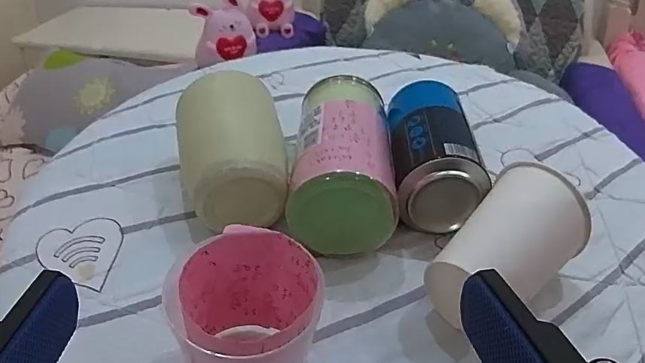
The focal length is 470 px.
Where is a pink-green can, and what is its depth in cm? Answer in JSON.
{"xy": [341, 172], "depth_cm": 25.3}
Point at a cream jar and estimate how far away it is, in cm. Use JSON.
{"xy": [232, 157], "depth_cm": 27.8}
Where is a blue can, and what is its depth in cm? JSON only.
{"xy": [435, 157], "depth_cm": 26.8}
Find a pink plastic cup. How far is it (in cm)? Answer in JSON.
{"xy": [244, 323], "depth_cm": 23.1}
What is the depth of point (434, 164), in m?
0.27
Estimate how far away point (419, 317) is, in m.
0.23
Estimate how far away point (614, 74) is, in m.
0.81
